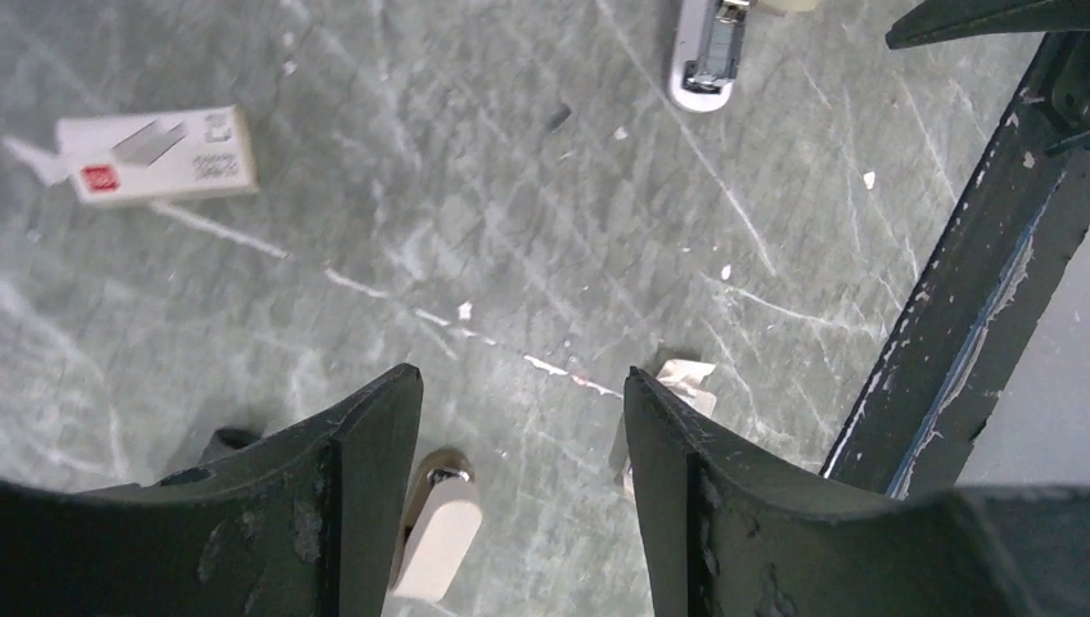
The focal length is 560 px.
Planning a pinch grasp on the small white box @ column 171, row 154: how wide is it, in metres? 0.03 m.
